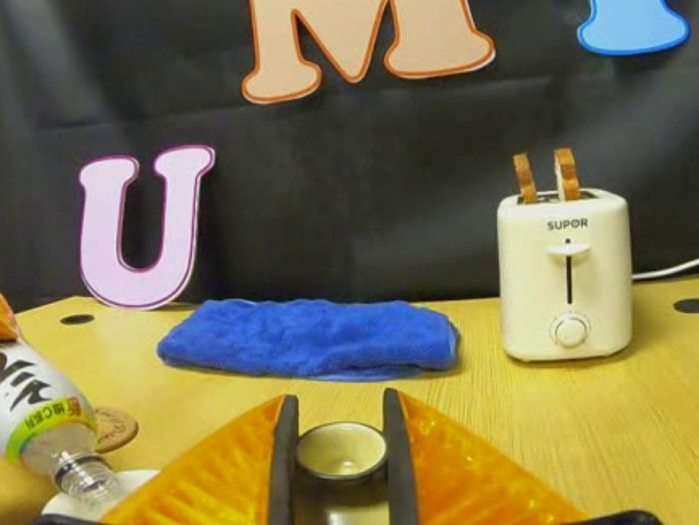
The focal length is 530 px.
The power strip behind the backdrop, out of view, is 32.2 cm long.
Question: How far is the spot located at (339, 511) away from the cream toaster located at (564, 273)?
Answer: 38.2 cm

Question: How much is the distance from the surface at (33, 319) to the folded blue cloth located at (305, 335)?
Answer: 55.4 cm

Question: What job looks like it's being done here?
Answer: pouring a drink

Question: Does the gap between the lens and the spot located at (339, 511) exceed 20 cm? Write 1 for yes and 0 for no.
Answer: 0

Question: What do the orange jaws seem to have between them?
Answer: a small round cup

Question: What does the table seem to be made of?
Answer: wood

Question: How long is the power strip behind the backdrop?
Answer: 32.2 cm

